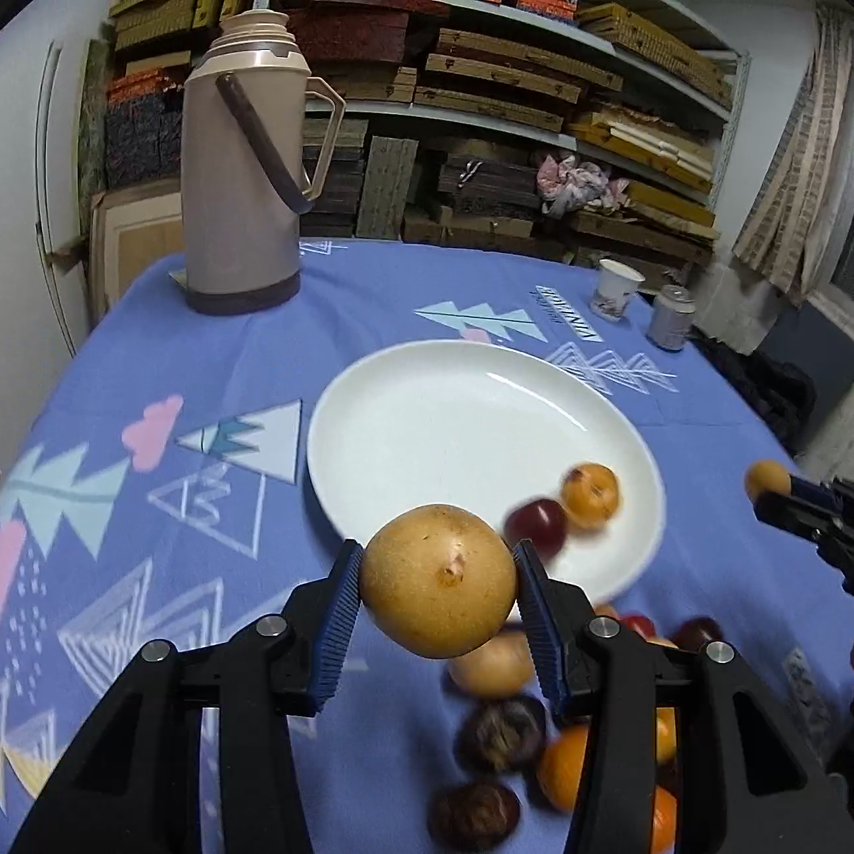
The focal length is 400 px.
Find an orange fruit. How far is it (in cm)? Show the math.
Position in the image: (590, 494)
Opposite edges: (590, 462), (590, 532)
Span in pixels = 532 - 462 = 70 px
True span ≈ 4.7 cm
Distance from the camera = focal length * true span / span in pixels = 400 * 4.7 / 70 = 26.9 cm
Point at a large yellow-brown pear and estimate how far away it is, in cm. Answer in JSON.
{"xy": [439, 580], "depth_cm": 9.8}
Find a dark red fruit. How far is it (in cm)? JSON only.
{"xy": [537, 524], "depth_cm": 22.3}
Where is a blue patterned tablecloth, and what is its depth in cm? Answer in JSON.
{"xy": [175, 342], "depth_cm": 36.5}
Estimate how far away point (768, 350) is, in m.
1.117
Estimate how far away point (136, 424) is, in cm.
27.3
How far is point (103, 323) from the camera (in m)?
0.361
